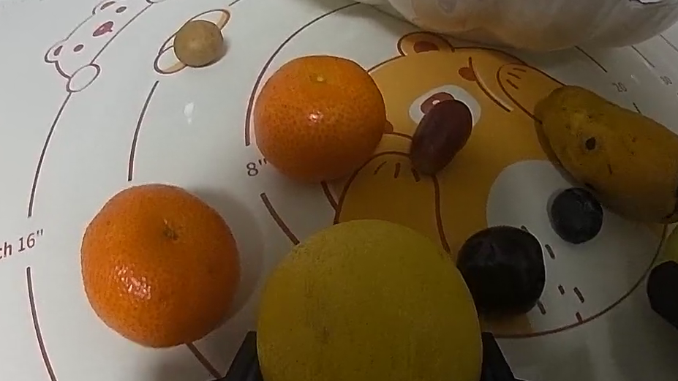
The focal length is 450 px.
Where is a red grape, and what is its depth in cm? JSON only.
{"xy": [442, 136], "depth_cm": 16.2}
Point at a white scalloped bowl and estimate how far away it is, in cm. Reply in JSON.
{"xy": [521, 2], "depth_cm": 14.8}
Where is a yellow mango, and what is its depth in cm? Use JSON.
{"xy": [619, 152], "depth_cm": 14.2}
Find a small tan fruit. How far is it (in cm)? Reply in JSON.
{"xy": [200, 44], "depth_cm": 18.1}
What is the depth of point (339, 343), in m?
0.086
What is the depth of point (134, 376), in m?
0.124
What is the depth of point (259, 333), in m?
0.096
